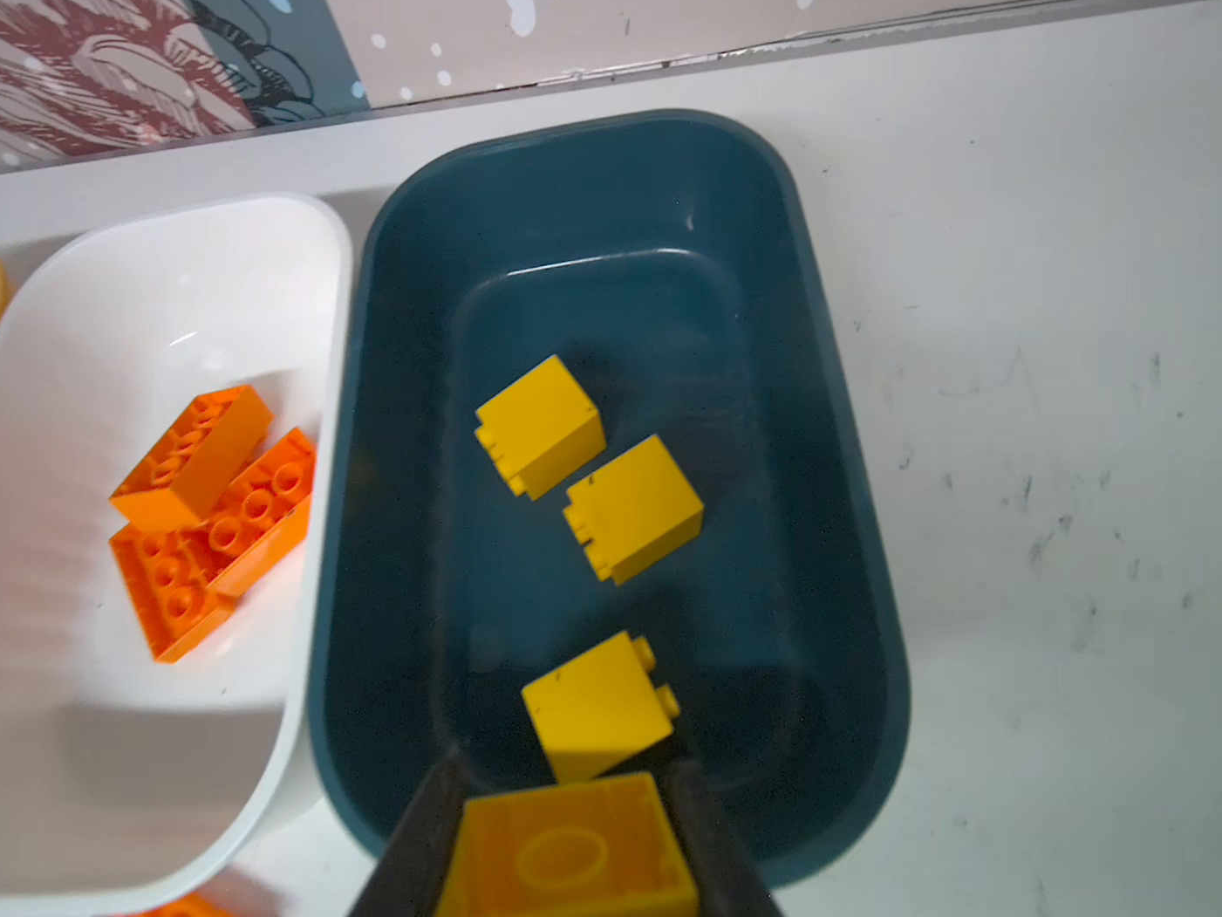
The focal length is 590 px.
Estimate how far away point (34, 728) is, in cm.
24.1
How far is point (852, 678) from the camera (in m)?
0.168
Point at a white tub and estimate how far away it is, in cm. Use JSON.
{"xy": [53, 777], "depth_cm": 23.6}
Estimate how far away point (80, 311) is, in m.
0.274
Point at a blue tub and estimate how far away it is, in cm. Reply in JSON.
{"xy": [611, 242], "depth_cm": 27.7}
